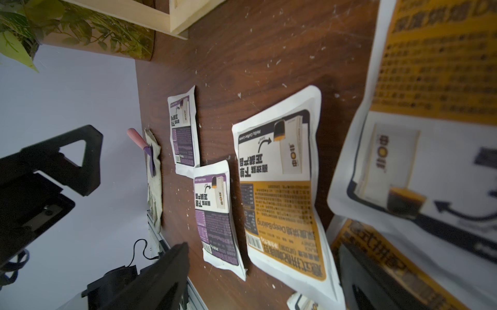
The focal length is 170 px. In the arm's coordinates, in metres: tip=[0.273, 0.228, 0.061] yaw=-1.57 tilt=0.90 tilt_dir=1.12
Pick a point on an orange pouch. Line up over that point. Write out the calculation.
Orange pouch: at (282, 203)
Where the gripper would land: (289, 235)
Error right in the image: about -0.006 m
Error up in the image: about 0.018 m
Image right, in the arm's axes = (cos(yaw), sin(yaw)) = (cos(-1.57), sin(-1.57)) = (0.001, -1.000)
Image up, in the arm's axes = (-sin(yaw), cos(yaw)) = (1.000, 0.001)
Move = error right * image right + error up * image up = -0.006 * (0.001, -1.000) + 0.018 * (1.000, 0.001) = (0.018, 0.006) m
Target = tip + move = (0.273, 0.228) + (0.018, 0.006) = (0.291, 0.234) m
Distance to move = sqrt(0.018^2 + 0.006^2) = 0.019 m
Already lined up (within 0.02 m)? 0.019 < 0.02, so yes
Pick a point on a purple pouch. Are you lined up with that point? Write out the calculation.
Purple pouch: at (218, 215)
Where the gripper would land: (289, 235)
Error right in the image: about -0.105 m
Error up in the image: about -0.025 m, after correcting for the viewing angle (in raw pixels, the point is above the landing spot)
Image right, in the arm's axes = (cos(yaw), sin(yaw)) = (cos(-1.57), sin(-1.57)) = (0.001, -1.000)
Image up, in the arm's axes = (-sin(yaw), cos(yaw)) = (1.000, 0.001)
Move = error right * image right + error up * image up = -0.105 * (0.001, -1.000) + (-0.025) * (1.000, 0.001) = (-0.025, 0.105) m
Target = tip + move = (0.273, 0.228) + (-0.025, 0.105) = (0.248, 0.333) m
Distance to move = sqrt((-0.025)^2 + 0.105^2) = 0.108 m
Lined up (within 0.02 m)? 0.108 >= 0.02, so no
